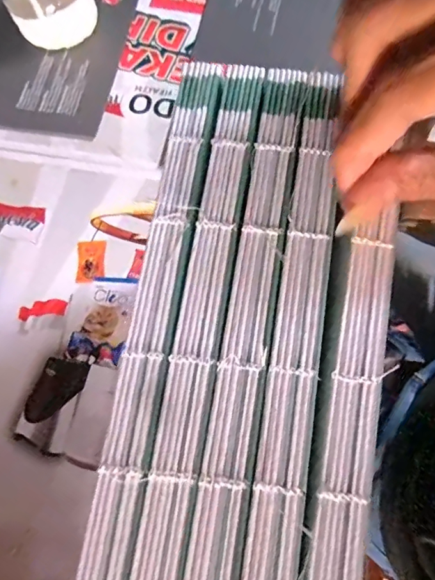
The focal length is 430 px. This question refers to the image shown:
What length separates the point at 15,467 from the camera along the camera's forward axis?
0.35 metres

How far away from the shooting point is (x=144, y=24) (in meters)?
0.49

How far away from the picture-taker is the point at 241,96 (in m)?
0.18

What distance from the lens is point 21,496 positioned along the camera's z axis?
0.34 meters

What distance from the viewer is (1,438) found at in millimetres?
360

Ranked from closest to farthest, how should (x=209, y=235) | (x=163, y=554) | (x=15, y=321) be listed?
(x=163, y=554) < (x=209, y=235) < (x=15, y=321)

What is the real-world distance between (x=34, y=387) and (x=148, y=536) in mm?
270

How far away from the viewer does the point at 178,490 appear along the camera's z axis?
0.14 meters

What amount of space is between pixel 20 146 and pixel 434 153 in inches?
16.49

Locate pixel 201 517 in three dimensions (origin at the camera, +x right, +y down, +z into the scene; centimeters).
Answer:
(-0.5, 7.1, 13.8)

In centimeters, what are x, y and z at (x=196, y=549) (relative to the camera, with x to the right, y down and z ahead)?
(-0.6, 8.0, 13.6)

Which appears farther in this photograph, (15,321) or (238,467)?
(15,321)

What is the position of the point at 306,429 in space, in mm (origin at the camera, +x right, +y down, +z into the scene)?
(30, 47, 145)

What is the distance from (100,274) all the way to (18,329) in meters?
0.08

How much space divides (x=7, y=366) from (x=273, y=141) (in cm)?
31.0

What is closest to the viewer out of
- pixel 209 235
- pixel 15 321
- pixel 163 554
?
pixel 163 554

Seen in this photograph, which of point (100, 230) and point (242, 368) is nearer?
point (242, 368)

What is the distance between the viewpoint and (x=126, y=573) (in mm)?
136

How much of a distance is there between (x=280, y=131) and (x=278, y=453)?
0.12 meters

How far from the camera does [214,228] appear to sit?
6.60 inches

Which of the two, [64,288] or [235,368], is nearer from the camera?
[235,368]

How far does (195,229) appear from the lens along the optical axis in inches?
6.63

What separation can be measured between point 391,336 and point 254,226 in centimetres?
66.2
